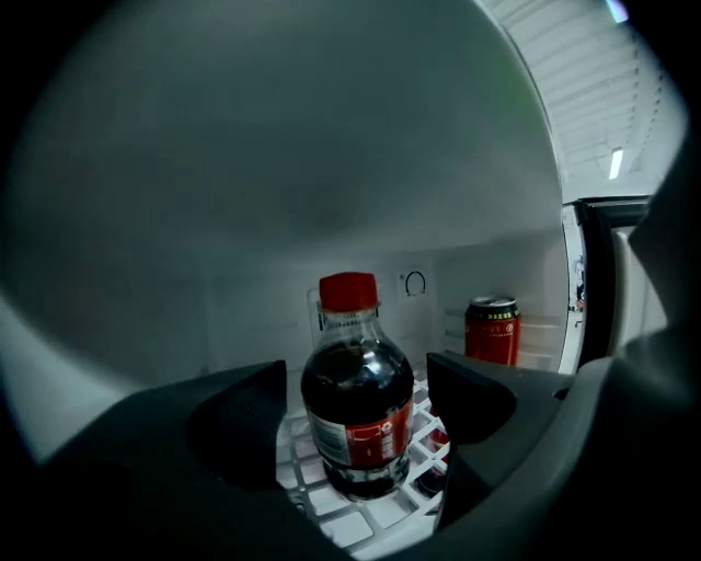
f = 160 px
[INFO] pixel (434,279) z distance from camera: 0.27 metres
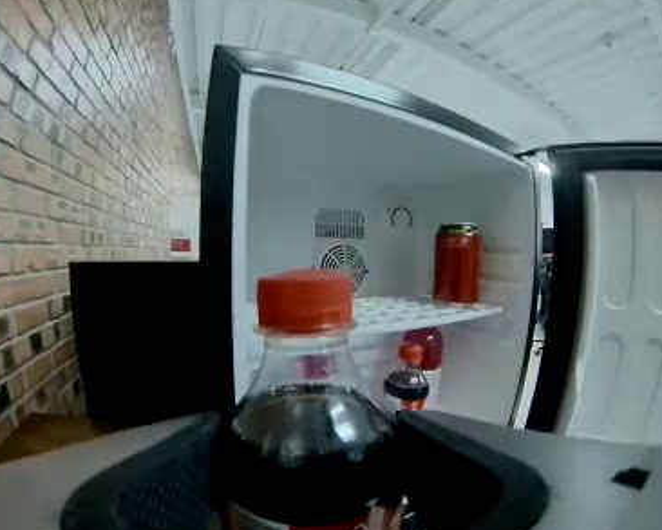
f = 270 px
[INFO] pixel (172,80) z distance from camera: 1.41 metres
